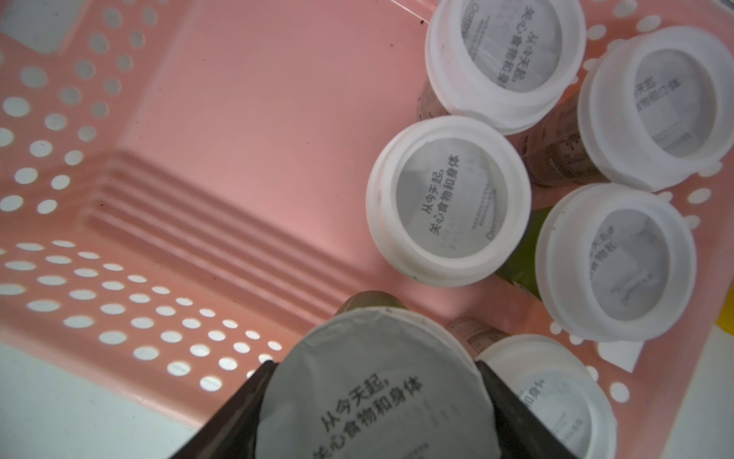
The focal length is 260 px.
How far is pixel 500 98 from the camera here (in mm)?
111

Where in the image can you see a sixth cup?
(377, 417)

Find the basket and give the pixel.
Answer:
(237,119)

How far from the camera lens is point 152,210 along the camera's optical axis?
0.568 feet

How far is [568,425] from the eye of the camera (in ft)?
0.391

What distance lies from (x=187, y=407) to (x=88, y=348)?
0.146 feet

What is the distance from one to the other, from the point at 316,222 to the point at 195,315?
8.8 cm

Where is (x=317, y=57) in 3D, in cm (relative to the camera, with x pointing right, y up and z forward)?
(-3.6, 11.3, 18.2)

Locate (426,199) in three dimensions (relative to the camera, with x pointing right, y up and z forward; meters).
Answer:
(0.025, 0.012, 0.113)

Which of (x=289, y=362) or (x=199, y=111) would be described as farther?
(x=199, y=111)

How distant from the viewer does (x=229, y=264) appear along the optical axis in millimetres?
177

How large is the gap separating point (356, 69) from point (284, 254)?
13.3 cm

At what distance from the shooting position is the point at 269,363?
0.256ft

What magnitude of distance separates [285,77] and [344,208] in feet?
0.312

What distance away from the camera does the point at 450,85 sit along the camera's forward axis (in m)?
0.115

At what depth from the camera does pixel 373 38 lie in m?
0.186

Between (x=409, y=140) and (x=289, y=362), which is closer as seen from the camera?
(x=289, y=362)

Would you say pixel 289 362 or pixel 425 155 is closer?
pixel 289 362

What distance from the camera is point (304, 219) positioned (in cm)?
18.2
